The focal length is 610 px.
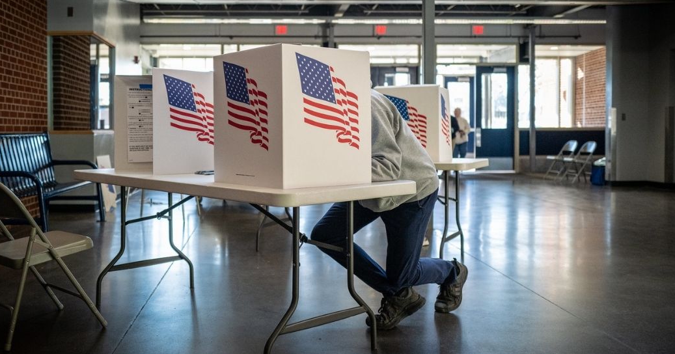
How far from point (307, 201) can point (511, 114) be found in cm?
1301

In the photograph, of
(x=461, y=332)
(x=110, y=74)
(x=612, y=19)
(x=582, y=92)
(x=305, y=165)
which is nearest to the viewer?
(x=305, y=165)

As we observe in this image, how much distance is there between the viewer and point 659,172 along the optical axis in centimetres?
1077

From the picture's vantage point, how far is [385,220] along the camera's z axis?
2.67 meters

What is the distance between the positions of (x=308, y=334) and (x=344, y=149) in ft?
3.42

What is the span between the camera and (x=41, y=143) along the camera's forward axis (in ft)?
20.8

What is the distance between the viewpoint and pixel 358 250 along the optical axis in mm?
2767

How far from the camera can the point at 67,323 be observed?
2991 millimetres

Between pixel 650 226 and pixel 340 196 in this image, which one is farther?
pixel 650 226

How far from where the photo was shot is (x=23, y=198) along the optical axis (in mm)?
5963

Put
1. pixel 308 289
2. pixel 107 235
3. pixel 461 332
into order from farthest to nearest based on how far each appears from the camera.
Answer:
pixel 107 235 → pixel 308 289 → pixel 461 332

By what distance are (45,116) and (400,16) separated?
6898mm

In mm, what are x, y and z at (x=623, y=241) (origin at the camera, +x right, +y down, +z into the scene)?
(2512, 563, 5358)

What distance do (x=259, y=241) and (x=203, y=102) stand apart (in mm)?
2349

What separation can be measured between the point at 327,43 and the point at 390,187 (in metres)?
11.3

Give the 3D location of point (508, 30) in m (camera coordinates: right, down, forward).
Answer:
(3.88, -3.34, 13.93)

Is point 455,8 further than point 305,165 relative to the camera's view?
Yes

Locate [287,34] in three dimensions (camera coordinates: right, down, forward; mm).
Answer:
(-1093, -3113, 13287)

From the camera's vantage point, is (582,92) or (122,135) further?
(582,92)

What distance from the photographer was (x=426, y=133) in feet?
14.5

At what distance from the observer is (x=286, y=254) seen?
4721 millimetres

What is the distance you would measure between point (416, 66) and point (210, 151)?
37.3 ft

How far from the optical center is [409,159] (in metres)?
2.60
